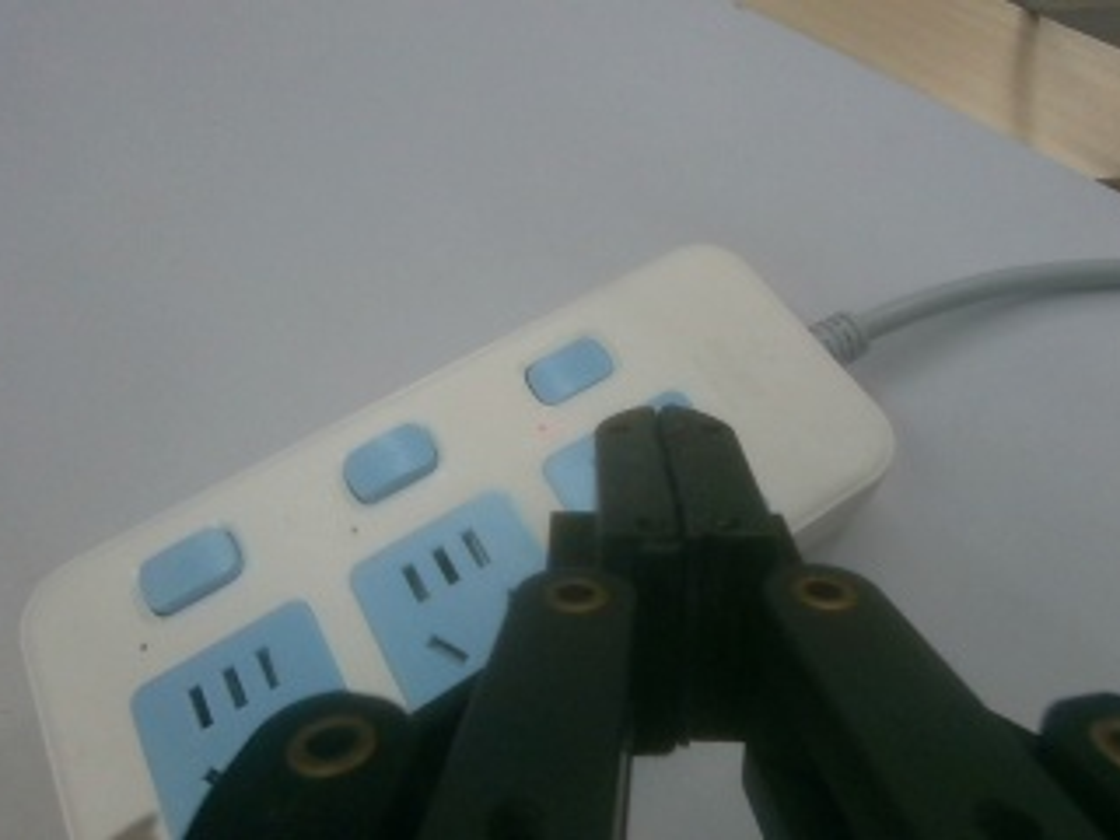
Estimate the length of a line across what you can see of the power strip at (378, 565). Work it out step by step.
Real size ≈ 16.6 cm
Edge pixels: (42, 721), (827, 359)
Apparent size = √((827 - 42)² + (721 - 359)²) = 864 px
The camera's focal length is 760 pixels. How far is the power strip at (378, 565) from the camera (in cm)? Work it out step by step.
Depth = focal length · real size / apparent size = 760 · 16.6 / 864 = 14.6 cm
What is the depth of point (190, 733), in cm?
13.2
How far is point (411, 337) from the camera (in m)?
0.207
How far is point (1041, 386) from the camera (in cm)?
19.6
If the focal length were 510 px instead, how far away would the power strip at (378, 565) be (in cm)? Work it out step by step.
Depth = focal length · real size / apparent size = 510 · 16.6 / 864 = 9.8 cm
